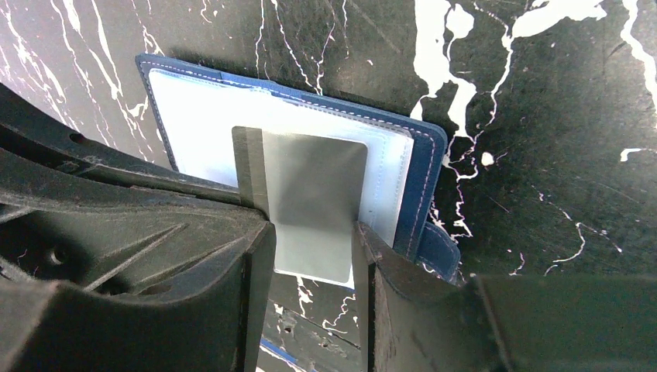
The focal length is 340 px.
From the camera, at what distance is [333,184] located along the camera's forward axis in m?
0.143

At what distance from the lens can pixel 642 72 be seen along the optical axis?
8.0 cm

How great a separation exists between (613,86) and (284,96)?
4.11 inches

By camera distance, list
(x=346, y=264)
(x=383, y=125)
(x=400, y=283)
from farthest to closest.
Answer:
1. (x=346, y=264)
2. (x=383, y=125)
3. (x=400, y=283)

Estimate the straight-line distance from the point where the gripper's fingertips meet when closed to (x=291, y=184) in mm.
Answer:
22

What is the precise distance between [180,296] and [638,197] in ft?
0.395

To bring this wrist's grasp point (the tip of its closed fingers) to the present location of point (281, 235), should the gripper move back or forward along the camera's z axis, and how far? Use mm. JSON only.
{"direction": "forward", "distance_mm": 21}

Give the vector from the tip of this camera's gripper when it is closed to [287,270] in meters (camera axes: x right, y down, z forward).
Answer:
(-0.015, 0.027, 0.037)

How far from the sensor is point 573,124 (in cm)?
9.3

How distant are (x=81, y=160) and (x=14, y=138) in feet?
0.065

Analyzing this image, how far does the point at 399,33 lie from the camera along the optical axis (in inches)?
4.18

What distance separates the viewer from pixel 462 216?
0.126 meters

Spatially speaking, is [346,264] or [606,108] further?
[346,264]

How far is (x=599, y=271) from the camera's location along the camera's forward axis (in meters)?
0.109

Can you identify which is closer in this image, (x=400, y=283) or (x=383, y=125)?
(x=400, y=283)

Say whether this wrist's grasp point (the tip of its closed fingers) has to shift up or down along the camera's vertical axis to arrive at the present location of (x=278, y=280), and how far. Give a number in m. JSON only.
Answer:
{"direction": "down", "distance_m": 0.044}

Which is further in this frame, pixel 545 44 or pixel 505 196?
pixel 505 196

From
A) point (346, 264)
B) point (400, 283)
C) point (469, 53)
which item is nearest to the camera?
point (400, 283)

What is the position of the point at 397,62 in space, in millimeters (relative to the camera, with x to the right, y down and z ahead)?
(22, -42, 111)

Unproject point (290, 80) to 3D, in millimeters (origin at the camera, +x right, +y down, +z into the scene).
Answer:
(-16, -45, 138)

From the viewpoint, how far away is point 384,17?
0.106 metres

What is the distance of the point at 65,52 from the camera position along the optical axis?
22.8cm

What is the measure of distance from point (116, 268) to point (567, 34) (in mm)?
171

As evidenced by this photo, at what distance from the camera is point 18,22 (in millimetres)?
243

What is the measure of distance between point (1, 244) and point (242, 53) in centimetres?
11.0

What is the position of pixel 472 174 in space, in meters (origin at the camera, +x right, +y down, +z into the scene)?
(0.050, -0.005, 0.116)

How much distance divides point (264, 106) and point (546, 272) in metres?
0.125
